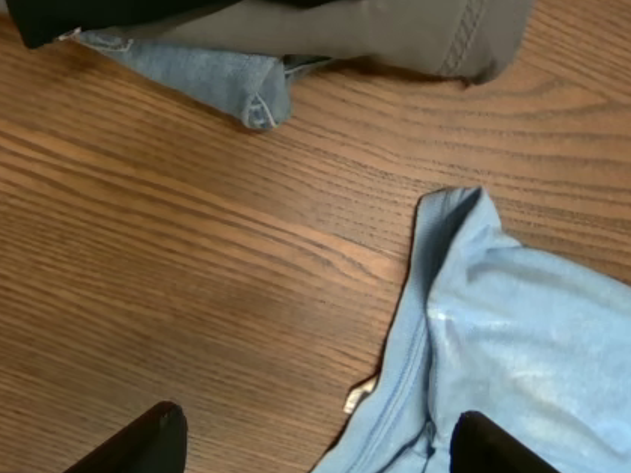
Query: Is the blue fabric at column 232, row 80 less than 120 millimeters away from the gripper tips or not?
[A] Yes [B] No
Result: [B]
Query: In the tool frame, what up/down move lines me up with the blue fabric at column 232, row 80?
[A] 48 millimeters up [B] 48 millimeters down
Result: [A]
